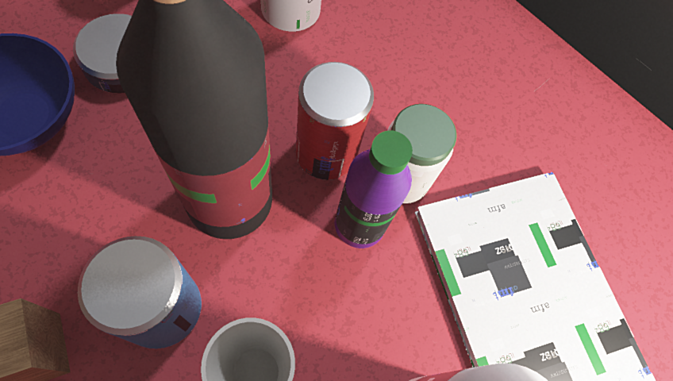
**Question:** camera to the can at (139, 293) distance pls
Report lengths in centimetres. A rough figure will do. Digits only.
**Answer:** 37

**Question:** camera to point (141, 140) distance pls
Report lengths in centimetres. A rough figure will do. Digits only.
**Answer:** 54

**Question:** camera to point (537, 113) distance pls
Report lengths in centimetres. A rough figure will do. Digits only.
**Answer:** 60

**Question:** camera to the bottle at (374, 190) distance pls
Report lengths in centimetres. A rough figure will do. Digits only.
**Answer:** 40

**Question:** camera to point (356, 141) distance pls
Report lengths in centimetres. A rough figure will do. Digits only.
**Answer:** 48

**Question:** camera to point (648, 379) distance pls
Report lengths in centimetres. A rough figure will do. Digits only.
**Answer:** 48

**Question:** If I'm looking through this camera, how far away is point (175, 340), in centimetres? A rough figure will do. Digits only.
**Answer:** 45

**Question:** Need the farther of point (124, 332) and point (191, 240) from the camera.
**Answer:** point (191, 240)

